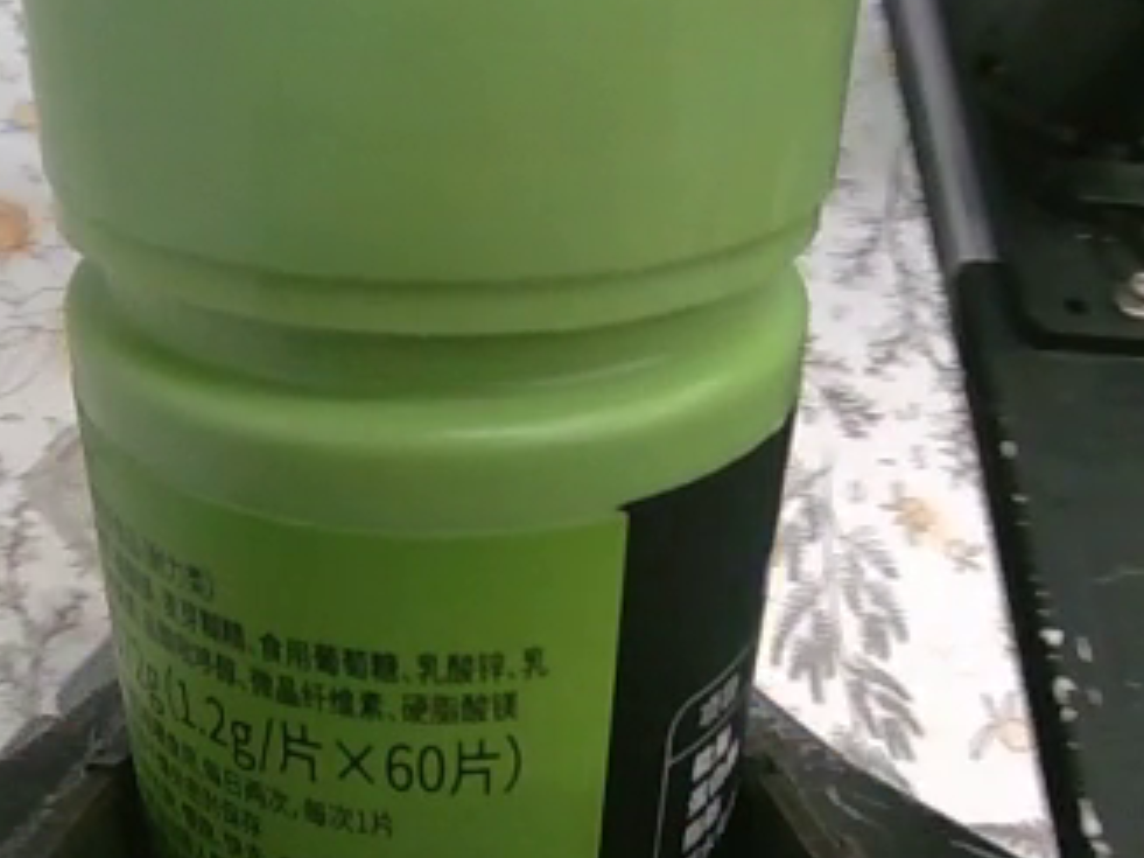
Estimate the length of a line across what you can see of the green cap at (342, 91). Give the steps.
Physical size ≈ 4.4 cm
Edges: (36, 91), (841, 91)
Size in the image = 841 - 36 = 805 px
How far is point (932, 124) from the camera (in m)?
0.441
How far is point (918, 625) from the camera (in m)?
0.355
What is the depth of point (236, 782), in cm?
9.0
